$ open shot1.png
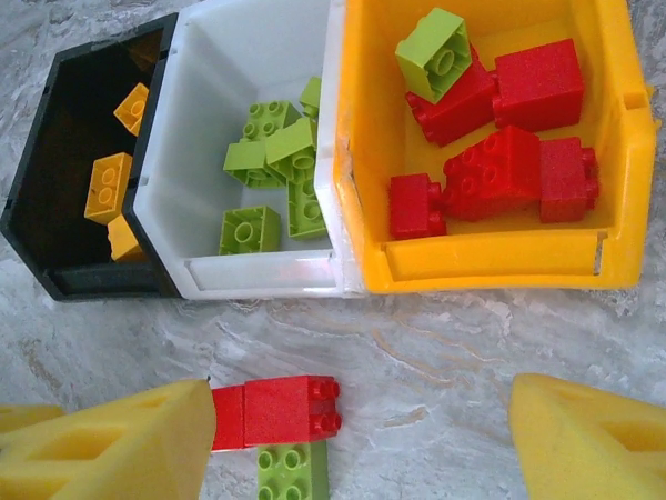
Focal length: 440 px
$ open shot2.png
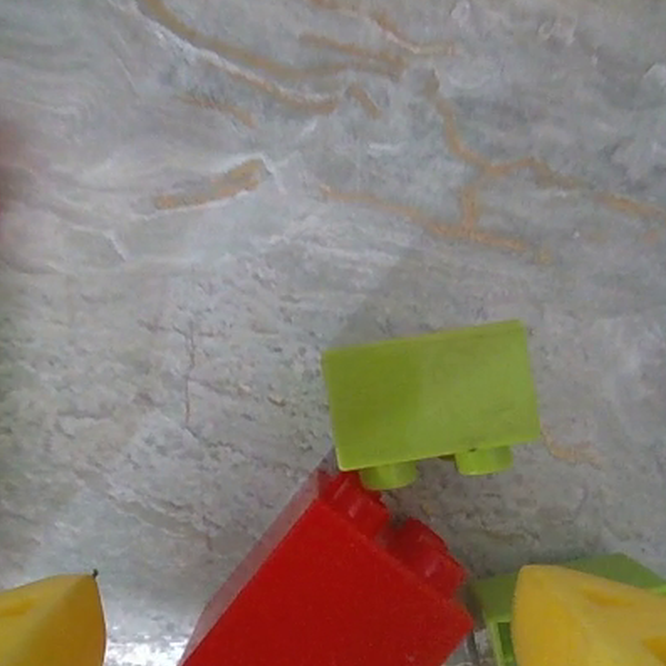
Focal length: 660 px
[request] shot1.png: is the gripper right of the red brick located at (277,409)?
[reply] yes
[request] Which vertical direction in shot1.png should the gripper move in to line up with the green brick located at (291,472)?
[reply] down
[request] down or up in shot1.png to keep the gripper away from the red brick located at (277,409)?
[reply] up
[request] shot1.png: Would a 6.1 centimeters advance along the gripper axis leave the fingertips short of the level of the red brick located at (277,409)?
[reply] yes
